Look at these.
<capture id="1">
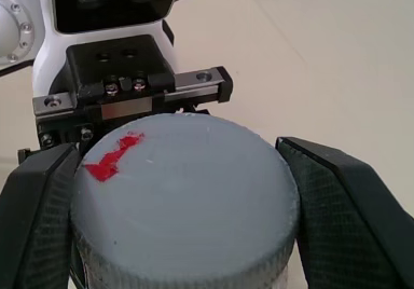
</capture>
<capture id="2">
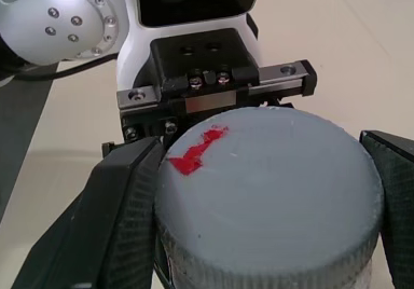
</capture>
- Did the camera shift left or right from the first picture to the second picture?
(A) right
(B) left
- (B) left
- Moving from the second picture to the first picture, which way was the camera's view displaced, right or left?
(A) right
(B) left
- (A) right
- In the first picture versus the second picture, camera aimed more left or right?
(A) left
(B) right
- (B) right
